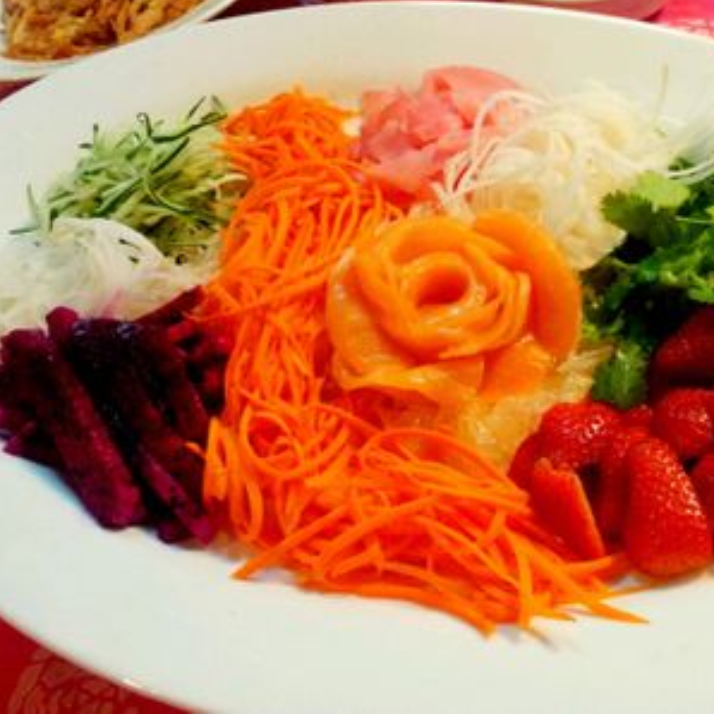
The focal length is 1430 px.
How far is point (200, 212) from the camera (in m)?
0.589
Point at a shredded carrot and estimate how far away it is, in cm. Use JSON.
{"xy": [329, 437], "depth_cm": 49.8}
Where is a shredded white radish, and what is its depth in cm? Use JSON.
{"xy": [585, 159], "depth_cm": 53.4}
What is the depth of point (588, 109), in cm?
55.5
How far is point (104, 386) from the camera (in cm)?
50.0
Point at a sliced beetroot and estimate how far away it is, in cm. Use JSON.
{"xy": [111, 410], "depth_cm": 49.8}
